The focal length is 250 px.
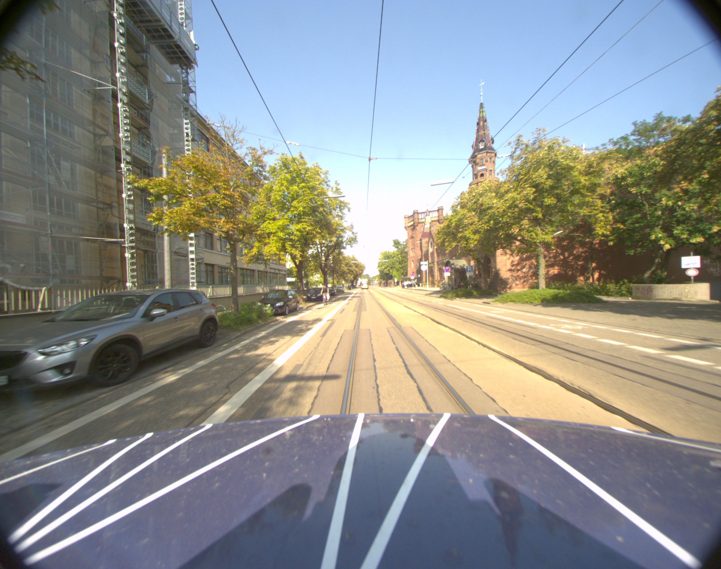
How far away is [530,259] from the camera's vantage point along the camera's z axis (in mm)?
26430

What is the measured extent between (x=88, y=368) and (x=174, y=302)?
93.1 inches

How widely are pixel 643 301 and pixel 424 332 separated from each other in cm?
1635

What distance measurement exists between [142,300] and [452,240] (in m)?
26.6

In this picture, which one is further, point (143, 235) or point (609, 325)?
point (143, 235)

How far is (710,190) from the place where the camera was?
23.9 ft

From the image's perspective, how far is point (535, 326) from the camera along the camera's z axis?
8968 mm

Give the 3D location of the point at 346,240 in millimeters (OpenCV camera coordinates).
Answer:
(-2225, -6716, 36022)

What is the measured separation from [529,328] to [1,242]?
21147mm

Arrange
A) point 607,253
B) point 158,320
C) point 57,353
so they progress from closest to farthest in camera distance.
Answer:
point 57,353 → point 158,320 → point 607,253

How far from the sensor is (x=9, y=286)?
971 centimetres

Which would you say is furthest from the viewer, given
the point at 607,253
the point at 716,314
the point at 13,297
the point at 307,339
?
the point at 607,253

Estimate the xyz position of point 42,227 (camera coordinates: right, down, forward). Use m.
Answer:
(-13.61, -2.55, 10.80)

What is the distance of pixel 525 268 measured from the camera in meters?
26.6

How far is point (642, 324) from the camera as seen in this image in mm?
8598

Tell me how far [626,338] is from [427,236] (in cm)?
5629

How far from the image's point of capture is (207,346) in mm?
7115

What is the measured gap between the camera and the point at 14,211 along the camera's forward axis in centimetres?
1087

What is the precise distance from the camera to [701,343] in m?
6.20

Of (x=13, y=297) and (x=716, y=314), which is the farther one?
(x=13, y=297)

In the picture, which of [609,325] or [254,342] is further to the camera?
[609,325]

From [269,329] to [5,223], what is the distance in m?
11.7

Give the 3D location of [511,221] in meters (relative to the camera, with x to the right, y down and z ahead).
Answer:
(9.28, -4.10, 15.67)
